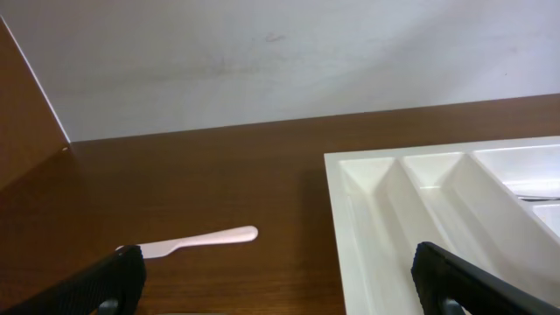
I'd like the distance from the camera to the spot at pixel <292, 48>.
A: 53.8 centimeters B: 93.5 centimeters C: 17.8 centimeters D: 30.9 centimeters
A: 53.8 centimeters
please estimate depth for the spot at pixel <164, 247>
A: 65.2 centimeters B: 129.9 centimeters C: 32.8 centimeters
C: 32.8 centimeters
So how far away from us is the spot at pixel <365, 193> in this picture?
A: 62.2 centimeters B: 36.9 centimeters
B: 36.9 centimeters
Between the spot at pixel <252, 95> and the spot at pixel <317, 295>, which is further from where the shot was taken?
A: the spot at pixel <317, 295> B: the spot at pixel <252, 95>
B: the spot at pixel <252, 95>
